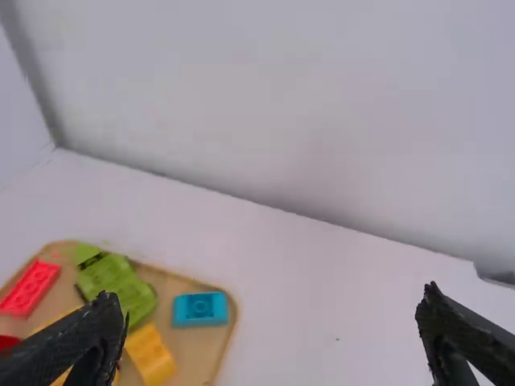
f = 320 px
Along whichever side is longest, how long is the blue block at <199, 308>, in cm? 6.1
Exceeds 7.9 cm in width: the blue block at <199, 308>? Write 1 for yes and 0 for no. 0
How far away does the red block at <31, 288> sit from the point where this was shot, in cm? 36.1
